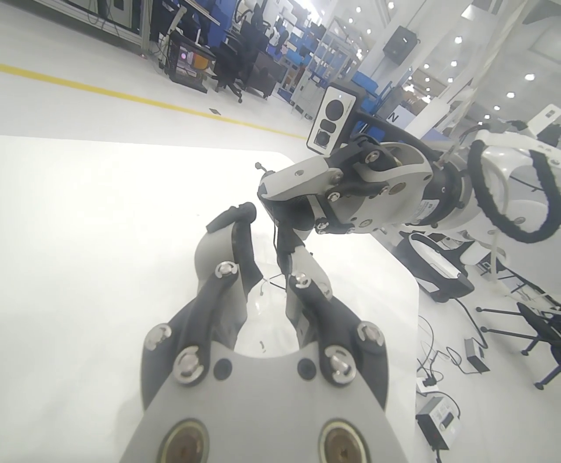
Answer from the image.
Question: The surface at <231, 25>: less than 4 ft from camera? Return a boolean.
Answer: false

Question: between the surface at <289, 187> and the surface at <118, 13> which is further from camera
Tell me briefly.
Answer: The surface at <118, 13>, I'd say.

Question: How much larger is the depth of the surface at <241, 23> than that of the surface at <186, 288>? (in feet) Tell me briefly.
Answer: My estimate is 9.4 ft.

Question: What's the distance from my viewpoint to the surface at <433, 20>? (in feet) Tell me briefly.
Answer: Looks like 12.4 ft.

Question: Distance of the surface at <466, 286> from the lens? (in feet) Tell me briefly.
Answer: Roughly 6.0 ft from the viewpoint.

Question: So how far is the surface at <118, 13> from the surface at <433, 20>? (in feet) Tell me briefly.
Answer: About 17.7 ft.

